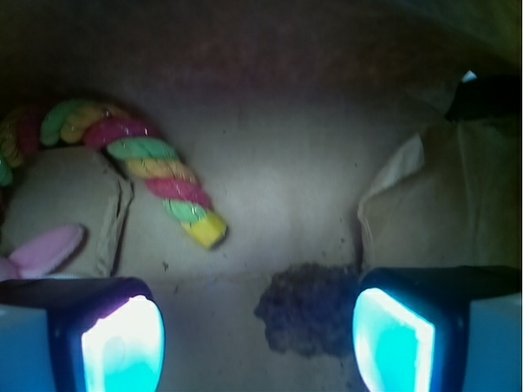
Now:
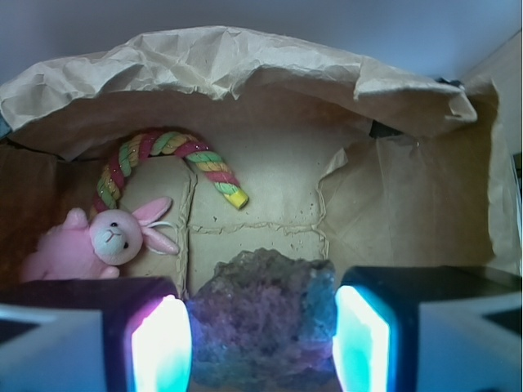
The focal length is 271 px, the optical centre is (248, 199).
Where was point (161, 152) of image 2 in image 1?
[60, 139]
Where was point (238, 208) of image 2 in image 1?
[207, 247]
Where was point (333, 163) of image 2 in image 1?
[398, 166]
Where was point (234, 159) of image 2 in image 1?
[203, 155]
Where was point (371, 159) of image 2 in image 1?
[450, 160]
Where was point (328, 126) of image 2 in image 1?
[374, 98]
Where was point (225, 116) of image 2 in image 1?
[183, 69]
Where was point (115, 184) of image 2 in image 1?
out of view
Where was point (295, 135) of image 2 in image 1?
[314, 112]
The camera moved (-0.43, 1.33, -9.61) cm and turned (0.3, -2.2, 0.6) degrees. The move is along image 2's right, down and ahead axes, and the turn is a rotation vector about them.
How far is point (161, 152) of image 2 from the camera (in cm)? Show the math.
Same point in image 1: (60, 139)
Lens distortion: too large to triangulate
Depth ≈ 20.0 cm
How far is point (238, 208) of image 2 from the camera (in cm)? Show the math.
Same point in image 1: (207, 247)
Lens distortion: small
With the camera's turn undone = (207, 247) rotated by (-0.3, 2.2, -0.6) degrees = (218, 249)
Parallax in y = 249 − 208 = 41 px
Pixels from centre = 249 − 199 = 50 px
Depth = (focal length × move down − pixels from centre × move ahead) ÷ parallax = (271 × 1.33 − 50 × (-9.61)) ÷ 41 = (360.43 − (-480.5)) ÷ 41 = 840.93 ÷ 41 = 20.5 cm
